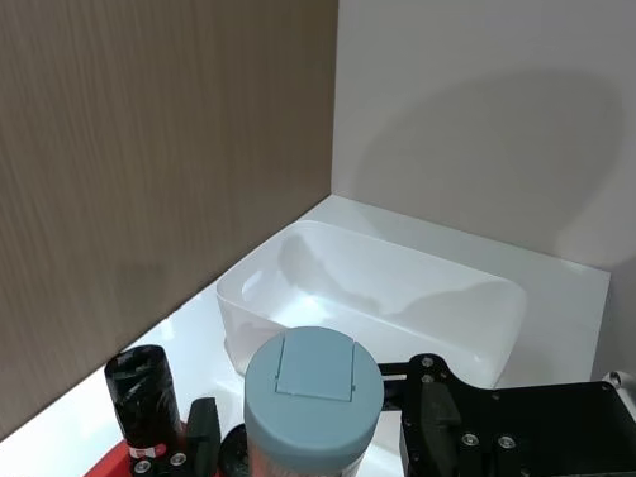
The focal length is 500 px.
Estimate the pale blue lid's real width, not how big it looks in the image. [metres]
0.048
What depth would a depth sensor at the camera report for the pale blue lid? [metres]
0.180
